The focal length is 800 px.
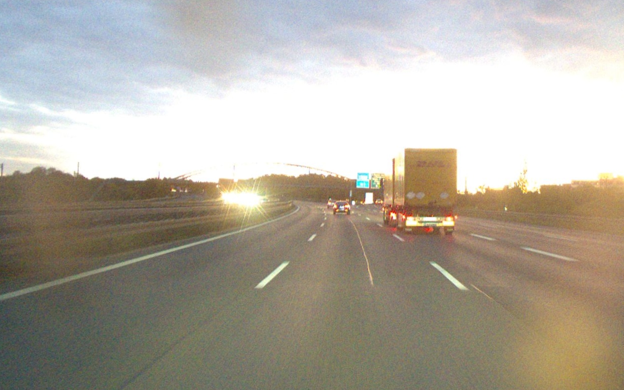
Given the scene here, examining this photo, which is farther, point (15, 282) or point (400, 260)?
point (400, 260)

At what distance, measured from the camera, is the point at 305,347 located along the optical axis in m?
8.47

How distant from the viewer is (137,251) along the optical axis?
79.4 feet

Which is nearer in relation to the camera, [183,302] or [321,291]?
[183,302]

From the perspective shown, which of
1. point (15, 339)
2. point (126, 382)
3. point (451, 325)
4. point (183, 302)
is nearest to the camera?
point (126, 382)

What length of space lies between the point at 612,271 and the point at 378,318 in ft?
27.7

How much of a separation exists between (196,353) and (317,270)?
9969 mm

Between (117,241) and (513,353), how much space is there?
18.4 metres

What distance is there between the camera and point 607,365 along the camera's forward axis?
24.0 feet

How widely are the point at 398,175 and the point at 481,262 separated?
22944 millimetres

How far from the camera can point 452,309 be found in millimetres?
11394

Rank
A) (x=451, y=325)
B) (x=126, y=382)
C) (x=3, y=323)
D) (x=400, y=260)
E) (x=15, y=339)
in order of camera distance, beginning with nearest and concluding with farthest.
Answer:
(x=126, y=382)
(x=15, y=339)
(x=451, y=325)
(x=3, y=323)
(x=400, y=260)

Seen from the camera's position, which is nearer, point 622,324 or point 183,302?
point 622,324

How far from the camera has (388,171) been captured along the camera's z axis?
50583mm

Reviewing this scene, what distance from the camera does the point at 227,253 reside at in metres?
24.3

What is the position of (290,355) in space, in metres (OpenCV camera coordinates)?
(-0.22, 1.55, 8.14)

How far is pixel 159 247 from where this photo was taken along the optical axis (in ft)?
87.6

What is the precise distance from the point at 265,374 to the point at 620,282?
386 inches

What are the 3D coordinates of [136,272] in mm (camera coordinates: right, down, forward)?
(-3816, 1612, 17774)

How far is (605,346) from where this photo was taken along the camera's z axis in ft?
27.5

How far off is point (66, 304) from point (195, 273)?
5.35 meters

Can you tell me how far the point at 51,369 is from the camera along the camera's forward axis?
7507 millimetres

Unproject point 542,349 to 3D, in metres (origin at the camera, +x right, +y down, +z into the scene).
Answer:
(2.42, 1.54, 8.25)
